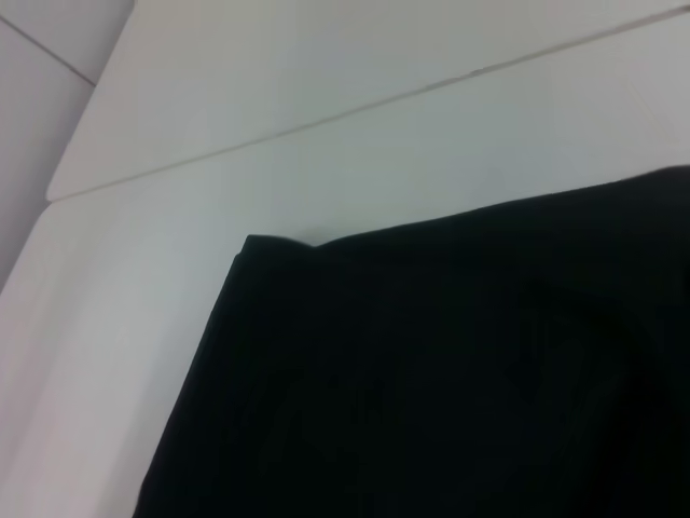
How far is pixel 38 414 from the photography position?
20.84 inches

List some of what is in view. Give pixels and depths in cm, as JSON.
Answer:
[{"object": "black shirt", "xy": [453, 400], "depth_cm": 27.2}]

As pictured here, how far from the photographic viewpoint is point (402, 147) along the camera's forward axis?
0.383m

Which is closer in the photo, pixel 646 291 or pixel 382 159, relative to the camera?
pixel 646 291

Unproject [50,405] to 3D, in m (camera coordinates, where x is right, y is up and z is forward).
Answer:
(-0.238, -0.114, 0.521)

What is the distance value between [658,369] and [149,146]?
20.50 inches

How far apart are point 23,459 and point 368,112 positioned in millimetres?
375

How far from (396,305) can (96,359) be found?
296 millimetres

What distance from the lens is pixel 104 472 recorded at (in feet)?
1.407

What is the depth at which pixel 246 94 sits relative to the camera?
21.44 inches

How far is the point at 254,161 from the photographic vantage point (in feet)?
1.593

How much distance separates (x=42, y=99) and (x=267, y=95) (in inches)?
16.94

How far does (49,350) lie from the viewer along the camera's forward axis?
1.873 feet

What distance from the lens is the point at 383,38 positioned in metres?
0.448

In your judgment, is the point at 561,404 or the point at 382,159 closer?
the point at 561,404

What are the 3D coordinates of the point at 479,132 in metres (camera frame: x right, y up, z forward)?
(0.068, 0.068, 0.347)

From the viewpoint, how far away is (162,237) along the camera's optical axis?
52.7 centimetres

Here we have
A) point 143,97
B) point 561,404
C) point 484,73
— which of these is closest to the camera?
point 561,404
